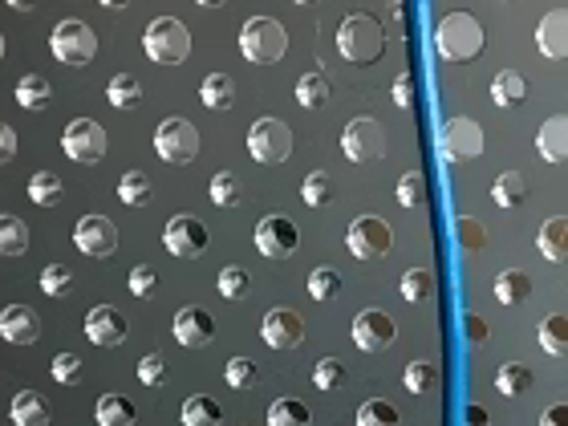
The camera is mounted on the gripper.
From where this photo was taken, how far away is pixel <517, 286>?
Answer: Approximately 9.8 inches
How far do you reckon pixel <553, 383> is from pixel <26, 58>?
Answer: Approximately 5.1 inches
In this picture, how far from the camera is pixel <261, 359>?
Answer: Approximately 10.5 inches
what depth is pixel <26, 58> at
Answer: Approximately 10.6 inches
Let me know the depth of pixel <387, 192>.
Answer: Approximately 9.9 inches
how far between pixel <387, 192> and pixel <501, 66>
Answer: Approximately 1.4 inches
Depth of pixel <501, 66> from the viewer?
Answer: Approximately 9.5 inches
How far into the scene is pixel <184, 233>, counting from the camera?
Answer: Approximately 10.5 inches
